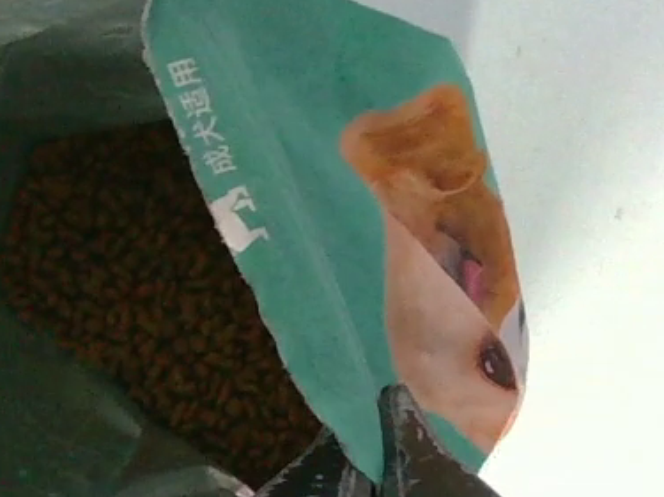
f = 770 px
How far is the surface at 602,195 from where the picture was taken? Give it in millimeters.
The depth of the surface at 602,195 is 468 millimeters.

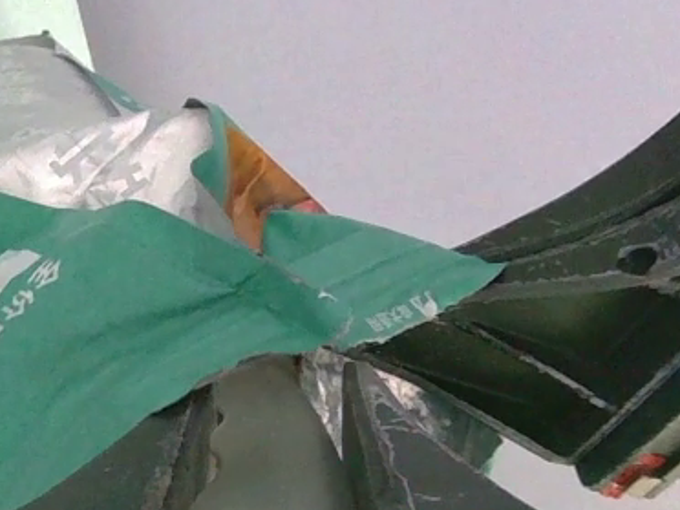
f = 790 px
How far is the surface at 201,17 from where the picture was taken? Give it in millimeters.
The depth of the surface at 201,17 is 680 millimeters.

